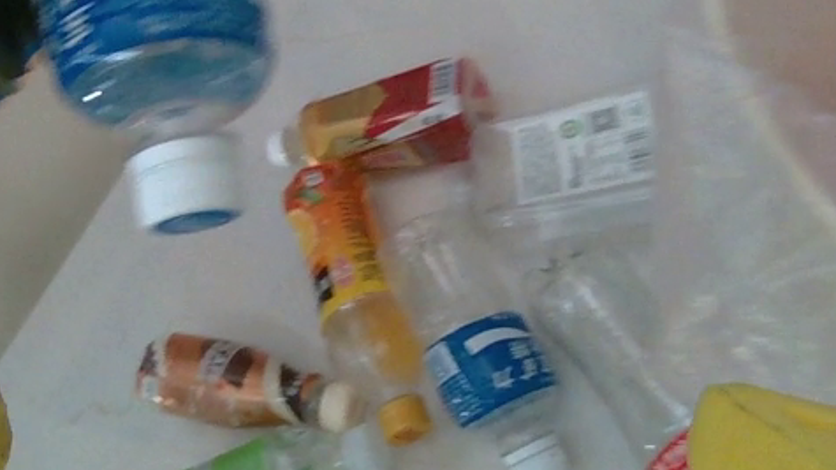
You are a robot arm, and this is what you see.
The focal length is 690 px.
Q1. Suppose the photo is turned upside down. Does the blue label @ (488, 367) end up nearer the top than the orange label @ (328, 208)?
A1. Yes

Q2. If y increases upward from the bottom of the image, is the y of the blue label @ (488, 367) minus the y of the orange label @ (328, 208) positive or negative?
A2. Negative

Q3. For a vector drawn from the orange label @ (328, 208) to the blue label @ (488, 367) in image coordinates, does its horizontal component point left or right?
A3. Right

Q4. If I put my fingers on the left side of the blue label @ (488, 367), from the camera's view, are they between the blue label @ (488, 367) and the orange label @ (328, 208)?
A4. Yes

